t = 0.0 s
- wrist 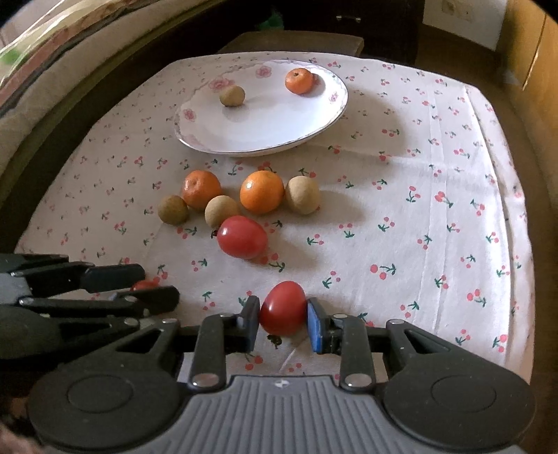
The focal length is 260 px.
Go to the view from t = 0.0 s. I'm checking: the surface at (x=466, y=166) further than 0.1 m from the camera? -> yes
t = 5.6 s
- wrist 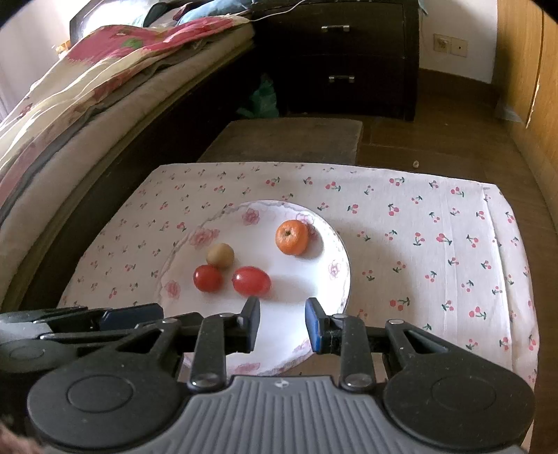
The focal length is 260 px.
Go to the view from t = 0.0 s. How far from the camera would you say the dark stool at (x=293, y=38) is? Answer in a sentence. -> Measured from the camera, the dark stool at (x=293, y=38) is 0.407 m away.
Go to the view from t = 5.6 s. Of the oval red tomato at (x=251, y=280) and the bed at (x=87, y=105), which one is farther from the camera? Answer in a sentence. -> When the bed at (x=87, y=105) and the oval red tomato at (x=251, y=280) are compared by camera distance, the farther is the bed.
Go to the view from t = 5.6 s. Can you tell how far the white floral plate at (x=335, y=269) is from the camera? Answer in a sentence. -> The camera sees the white floral plate at (x=335, y=269) at a depth of 0.224 m.
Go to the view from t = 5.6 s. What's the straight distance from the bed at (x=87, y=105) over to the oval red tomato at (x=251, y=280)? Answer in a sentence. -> In the real scene, the bed at (x=87, y=105) and the oval red tomato at (x=251, y=280) are separated by 0.436 m, point to point.
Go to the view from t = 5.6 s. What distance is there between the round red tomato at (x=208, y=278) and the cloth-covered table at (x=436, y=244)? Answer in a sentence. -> Going straight from the round red tomato at (x=208, y=278) to the cloth-covered table at (x=436, y=244) covers 0.236 m.
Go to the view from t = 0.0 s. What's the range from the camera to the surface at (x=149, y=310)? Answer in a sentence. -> The surface at (x=149, y=310) sits 0.145 m from the camera.
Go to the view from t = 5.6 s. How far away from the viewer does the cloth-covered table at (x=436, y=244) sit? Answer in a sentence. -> Along the camera's viewing axis, the cloth-covered table at (x=436, y=244) is 0.239 m out.
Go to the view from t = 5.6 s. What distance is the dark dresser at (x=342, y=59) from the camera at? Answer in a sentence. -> The z-distance from the camera to the dark dresser at (x=342, y=59) is 0.722 m.
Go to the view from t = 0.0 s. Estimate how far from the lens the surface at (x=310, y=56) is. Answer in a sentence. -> Seen from the camera, the surface at (x=310, y=56) lies at a depth of 0.328 m.
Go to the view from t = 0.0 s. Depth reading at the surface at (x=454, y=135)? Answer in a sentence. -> The surface at (x=454, y=135) appears at a camera distance of 0.227 m.
